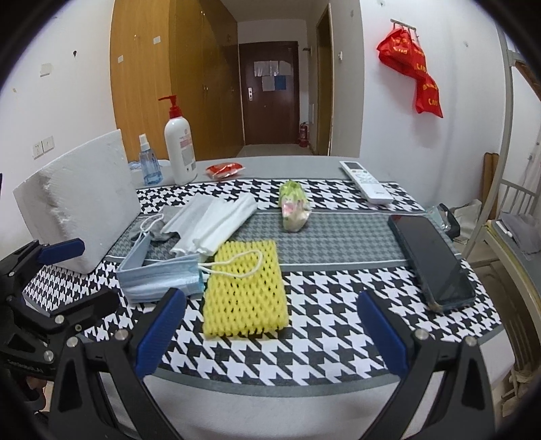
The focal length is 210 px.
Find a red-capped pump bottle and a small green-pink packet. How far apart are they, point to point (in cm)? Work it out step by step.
Red-capped pump bottle: pixel (179, 145), depth: about 36.6 cm
Small green-pink packet: pixel (293, 206), depth: about 26.4 cm
Gap in the image plane: about 25.7 cm
Depth gap = 36.6 - 26.4 = 10.2 cm
Total distance = sqrt(gap in the image plane^2 + depth gap^2) = sqrt(25.7^2 + 10.2^2) = 27.7 cm
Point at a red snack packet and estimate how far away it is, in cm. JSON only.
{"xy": [224, 168], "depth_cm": 41.0}
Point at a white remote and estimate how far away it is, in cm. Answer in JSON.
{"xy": [365, 182], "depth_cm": 34.5}
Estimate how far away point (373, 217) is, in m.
0.288
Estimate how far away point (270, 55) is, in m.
2.688
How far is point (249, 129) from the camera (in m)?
3.559
